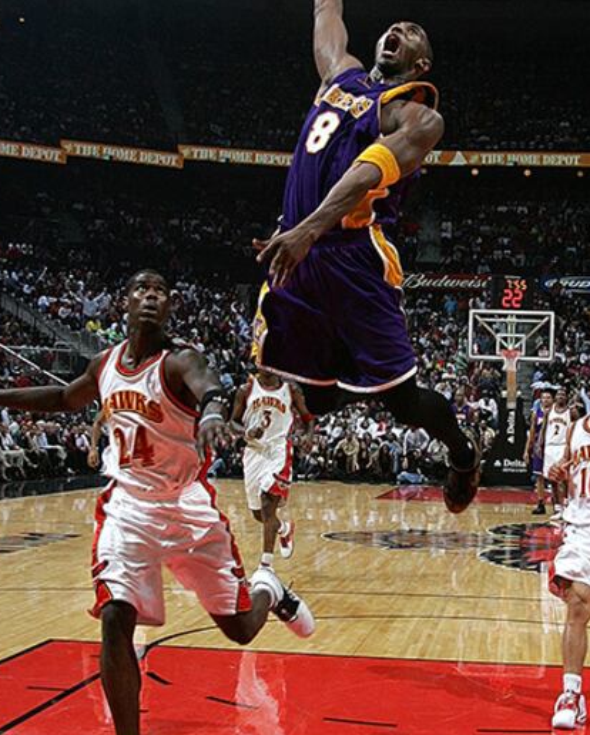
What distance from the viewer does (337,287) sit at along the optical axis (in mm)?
3810

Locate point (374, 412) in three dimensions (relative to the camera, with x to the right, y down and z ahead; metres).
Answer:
(1.54, 0.87, 21.73)

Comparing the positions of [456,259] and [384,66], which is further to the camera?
[456,259]

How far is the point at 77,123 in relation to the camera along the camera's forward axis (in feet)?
100

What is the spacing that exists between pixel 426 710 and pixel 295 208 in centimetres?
253

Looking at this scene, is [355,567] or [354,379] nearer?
[354,379]

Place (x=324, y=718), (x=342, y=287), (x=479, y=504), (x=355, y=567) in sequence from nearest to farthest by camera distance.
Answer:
1. (x=342, y=287)
2. (x=324, y=718)
3. (x=355, y=567)
4. (x=479, y=504)

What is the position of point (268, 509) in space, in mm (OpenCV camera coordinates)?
(-189, 1027, 8162)

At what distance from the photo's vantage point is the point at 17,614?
717 cm

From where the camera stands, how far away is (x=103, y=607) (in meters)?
4.02

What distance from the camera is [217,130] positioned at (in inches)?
1280

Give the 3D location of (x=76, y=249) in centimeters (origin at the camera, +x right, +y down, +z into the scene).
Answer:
(-580, -313, 2978)

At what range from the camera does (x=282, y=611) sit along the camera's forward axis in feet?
16.1

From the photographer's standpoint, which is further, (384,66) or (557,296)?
(557,296)

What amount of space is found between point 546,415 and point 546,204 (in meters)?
20.0

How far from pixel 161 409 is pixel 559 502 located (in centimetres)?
926

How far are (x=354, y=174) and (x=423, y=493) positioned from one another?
14741 millimetres

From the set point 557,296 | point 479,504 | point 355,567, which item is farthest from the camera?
point 557,296

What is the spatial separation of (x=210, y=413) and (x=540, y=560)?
24.7 feet

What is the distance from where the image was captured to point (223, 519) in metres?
4.32

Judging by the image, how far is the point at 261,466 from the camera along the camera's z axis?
8403 mm

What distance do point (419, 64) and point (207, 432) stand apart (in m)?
1.60

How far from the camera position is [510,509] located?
1544cm
